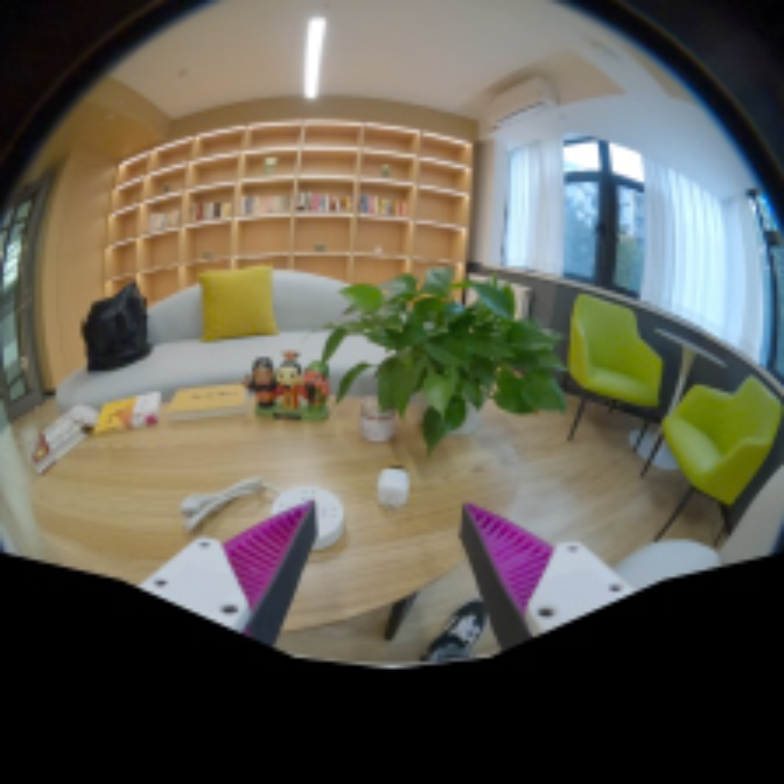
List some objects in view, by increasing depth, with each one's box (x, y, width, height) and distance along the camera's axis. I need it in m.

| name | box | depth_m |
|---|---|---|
| round white power strip | [273, 486, 70, 64] | 0.388 |
| white cube | [378, 469, 32, 39] | 0.414 |
| green potted plant | [322, 266, 245, 189] | 0.435 |
| black sneaker | [420, 598, 66, 64] | 0.552 |
| colorful cartoon figurine | [245, 357, 31, 53] | 0.631 |
| colorful cartoon figurine | [276, 350, 25, 60] | 0.632 |
| colorful cartoon figurine | [304, 360, 25, 53] | 0.634 |
| yellow book | [168, 385, 80, 35] | 0.643 |
| yellow pillow | [200, 266, 80, 74] | 1.314 |
| light gray sofa | [56, 270, 329, 140] | 1.517 |
| green chair | [567, 294, 95, 147] | 1.629 |

